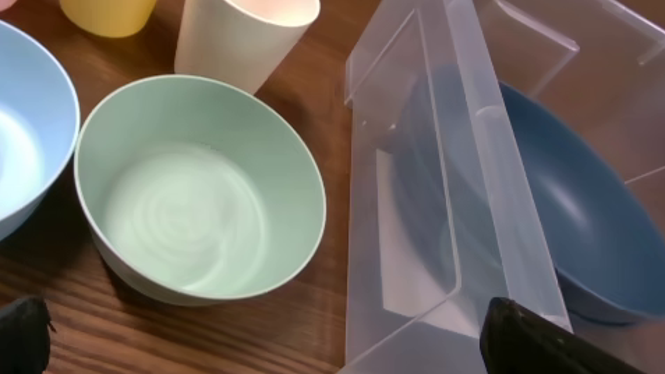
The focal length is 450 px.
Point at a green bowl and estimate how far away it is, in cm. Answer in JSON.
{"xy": [201, 186], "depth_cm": 25.3}
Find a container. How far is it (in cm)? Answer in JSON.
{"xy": [600, 73], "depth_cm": 38.6}
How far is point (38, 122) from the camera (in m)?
0.219
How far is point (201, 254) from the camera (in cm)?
22.9
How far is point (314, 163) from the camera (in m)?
0.236
